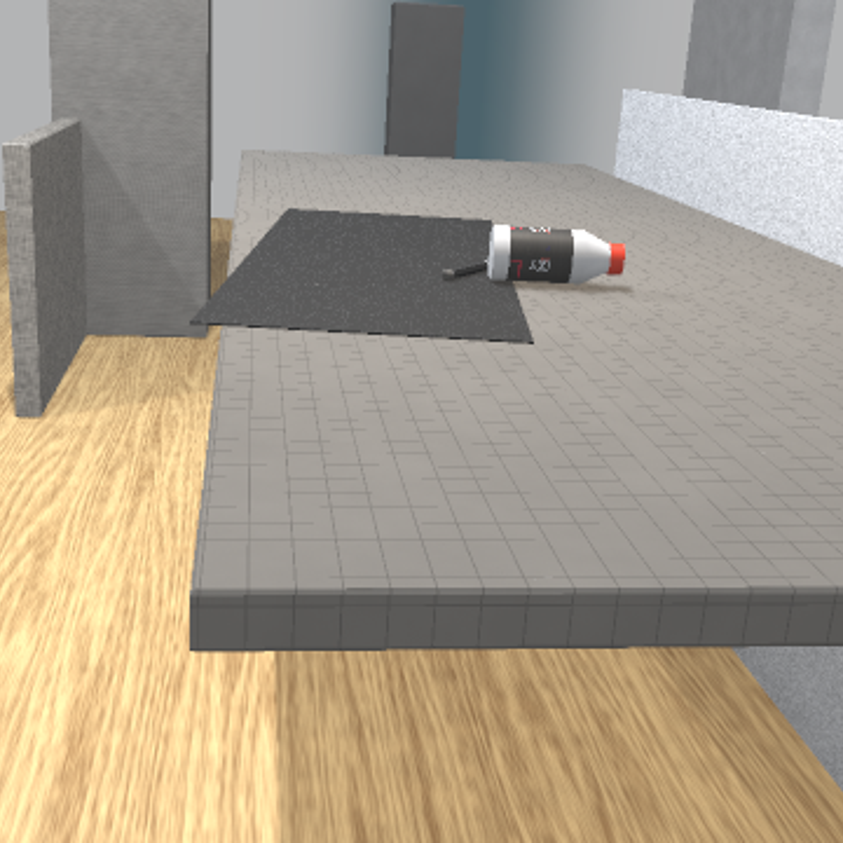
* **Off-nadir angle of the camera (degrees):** 72
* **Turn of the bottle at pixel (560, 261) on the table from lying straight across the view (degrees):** 1
